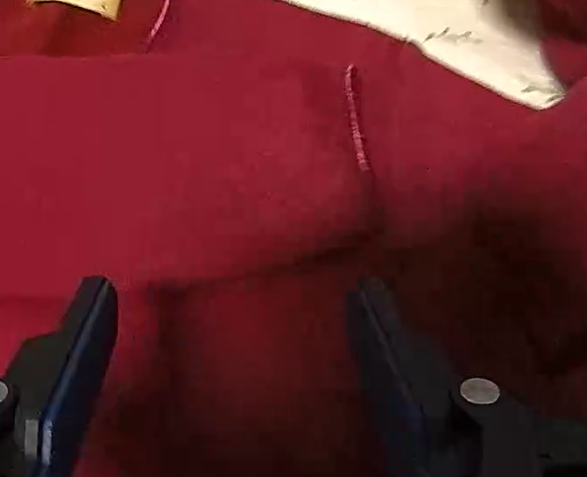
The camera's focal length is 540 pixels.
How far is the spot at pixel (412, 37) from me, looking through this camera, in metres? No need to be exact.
Roughly 0.23m from the viewpoint.
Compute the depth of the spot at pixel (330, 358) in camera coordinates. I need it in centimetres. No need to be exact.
Maybe 15cm.
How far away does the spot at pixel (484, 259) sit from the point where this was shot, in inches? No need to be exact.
It's about 6in away.
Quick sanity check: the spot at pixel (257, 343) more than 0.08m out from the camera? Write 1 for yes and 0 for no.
1
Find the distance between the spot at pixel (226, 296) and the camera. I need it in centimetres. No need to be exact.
Roughly 16cm from the viewpoint.
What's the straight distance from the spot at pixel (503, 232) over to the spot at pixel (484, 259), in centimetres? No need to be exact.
approx 1cm
